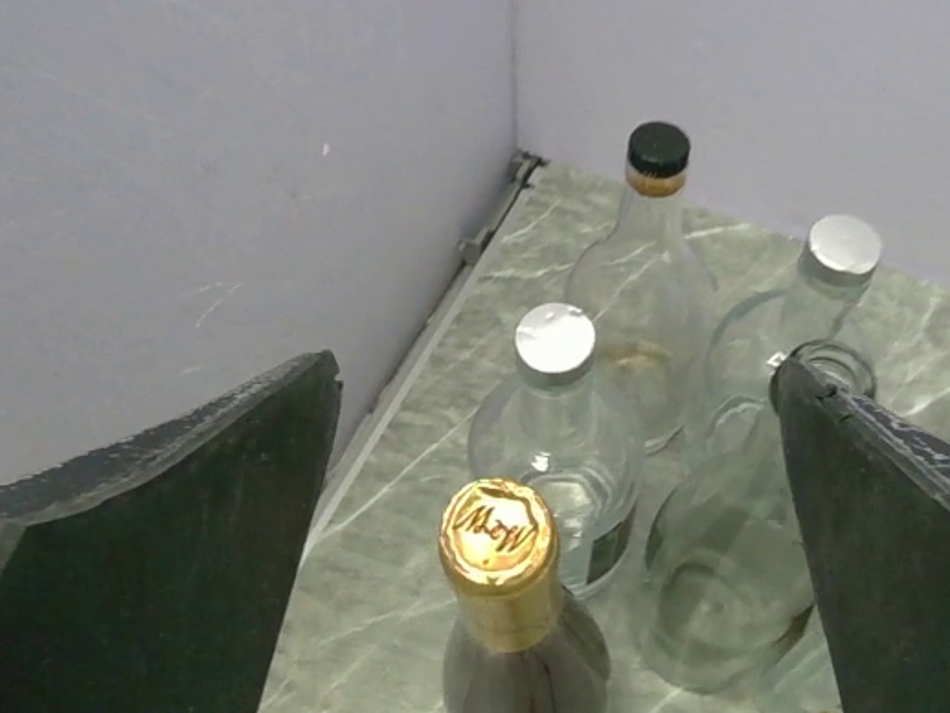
Query: Compute the distance between the fingertips and the bottle at x=530, y=667. Tell me briefly.
Result: Roughly 5.2in.
